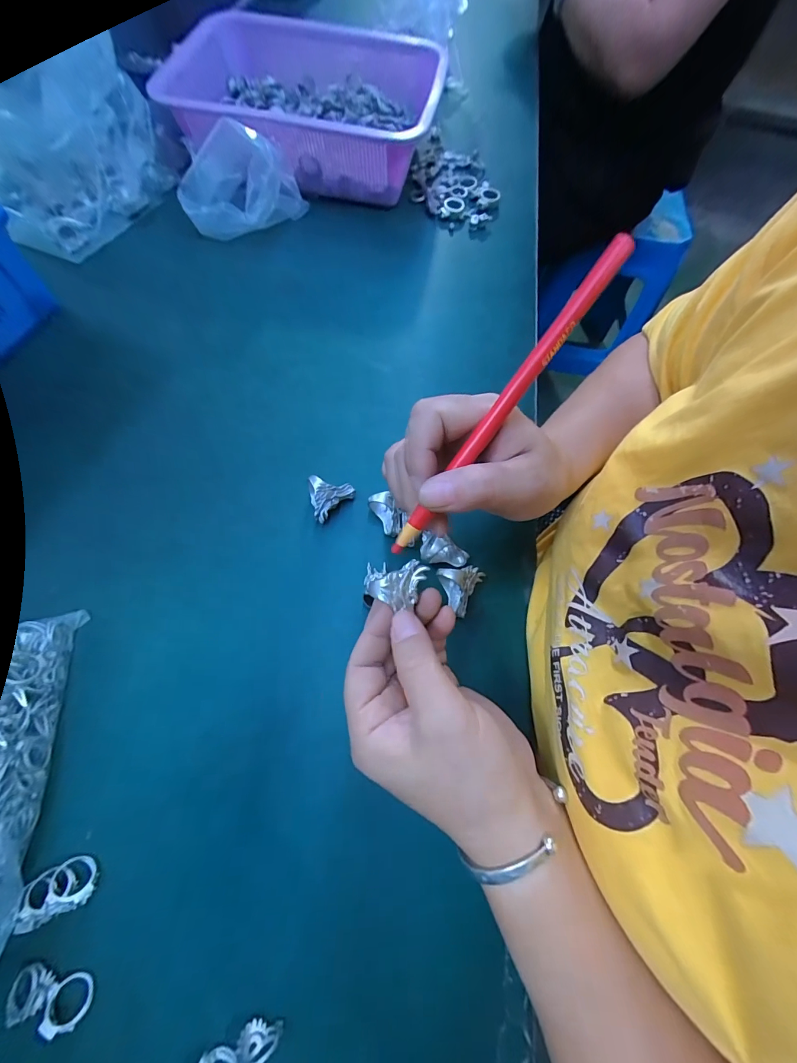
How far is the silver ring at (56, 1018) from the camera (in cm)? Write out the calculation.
Opposite edges: (73, 972), (51, 1042)
Real span ≈ 3.8 cm
Span in the image = √((73 - 51)² + (1042 - 972)²) = 73 px
Focal length ≈ 380 px
Distance = focal length × real span / span in the image = 380 × 3.8 / 73 = 19.8 cm
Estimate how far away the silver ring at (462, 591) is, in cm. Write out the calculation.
Opposite edges: (461, 567), (461, 619)
Real span ≈ 3.9 cm
Span in the image = 619 - 567 = 52 px
Distance = focal length × real span / span in the image = 380 × 3.9 / 52 = 28.5 cm
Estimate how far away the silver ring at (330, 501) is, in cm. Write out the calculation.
Opposite edges: (320, 478), (320, 524)
Real span ≈ 3.8 cm
Span in the image = 524 - 478 = 46 px
Distance = focal length × real span / span in the image = 380 × 3.8 / 46 = 31.4 cm
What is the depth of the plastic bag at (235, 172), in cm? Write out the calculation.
Opposite edges: (219, 121), (275, 225)
Real span ≈ 12.5 cm
Span in the image = √((275 - 219)² + (225 - 121)²) = 118 px
Distance = focal length × real span / span in the image = 380 × 12.5 / 118 = 40.3 cm
